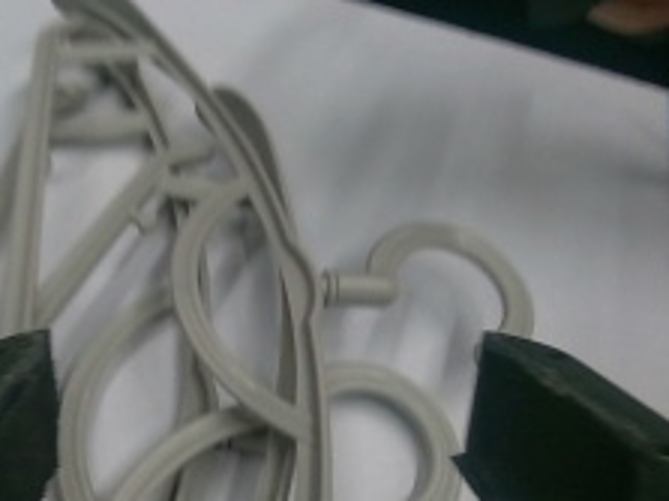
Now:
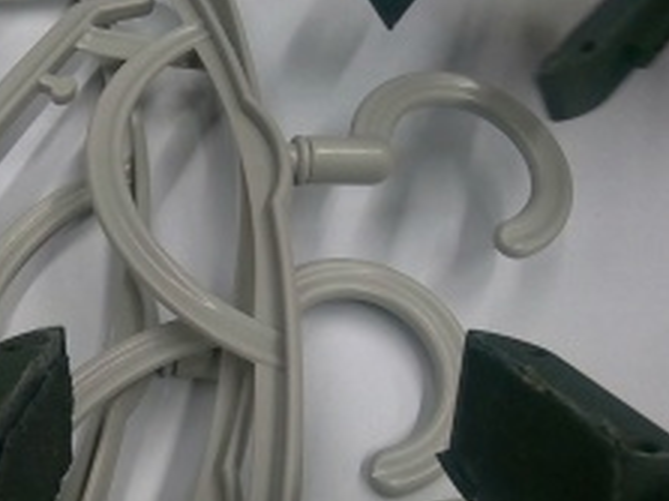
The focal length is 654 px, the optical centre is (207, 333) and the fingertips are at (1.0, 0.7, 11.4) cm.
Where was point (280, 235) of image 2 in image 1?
[314, 343]
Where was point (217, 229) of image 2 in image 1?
[261, 337]
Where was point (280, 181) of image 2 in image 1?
[314, 304]
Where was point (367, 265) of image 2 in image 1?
[377, 368]
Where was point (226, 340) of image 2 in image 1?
[273, 420]
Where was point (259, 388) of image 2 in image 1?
[299, 458]
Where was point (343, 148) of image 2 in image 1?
[361, 279]
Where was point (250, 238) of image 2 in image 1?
[291, 344]
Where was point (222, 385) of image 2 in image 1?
[269, 458]
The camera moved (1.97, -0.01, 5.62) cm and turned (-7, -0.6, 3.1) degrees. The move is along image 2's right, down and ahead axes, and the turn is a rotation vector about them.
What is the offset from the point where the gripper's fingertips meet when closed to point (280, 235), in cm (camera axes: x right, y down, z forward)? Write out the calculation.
In image 1: (314, 343)
Lens distortion: small
Without the rotation = (314, 343) rotated by (7, 0.6, -3.1) degrees = (320, 257)
Shift in x = 320 - 280 = 40 px
Pixels from centre = 320 - 207 = 113 px
Depth = (focal length × move right - pixels from centre × move ahead) / shift = (654 × 1.97 - 113 × 5.62) / 40 = (1288.38 - 635.06) / 40 = 653.32 / 40 = 16.3 cm
Right of the camera = (x - centre x) × depth / focal length = (280 - 207) × 16.3 / 654 = 1.8 cm
Down from the camera = (y - centre y) × depth / focal length = (235 - 333) × 16.3 / 654 = -2.4 cm
Offset = (right, down, depth) - fingertips = (1.8, -2.4, 16.3) - (1.0, 0.7, 11.4) = (0.8, -3.1, 4.9) cm
Between the fingers? no
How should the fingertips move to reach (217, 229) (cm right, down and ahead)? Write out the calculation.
In image 1: (261, 337)
Lens distortion: small
Without the rotation = (261, 337) rotated by (7, 0.6, -3.1) degrees = (266, 254)
Shift in x = 266 - 217 = 49 px
Pixels from centre = 266 - 207 = 59 px
Depth = (focal length × move right - pixels from centre × move ahead) / shift = (654 × 1.97 - 59 × 5.62) / 49 = (1288.38 - 331.58) / 49 = 956.8 / 49 = 19.5 cm
Right of the camera = (x - centre x) × depth / focal length = (217 - 207) × 19.5 / 654 = 0.3 cm
Down from the camera = (y - centre y) × depth / focal length = (229 - 333) × 19.5 / 654 = -3.1 cm
Offset = (right, down, depth) - fingertips = (0.3, -3.1, 19.5) - (1.0, 0.7, 11.4) = (-0.7, -3.8, 8.1) cm
Between the fingers? no
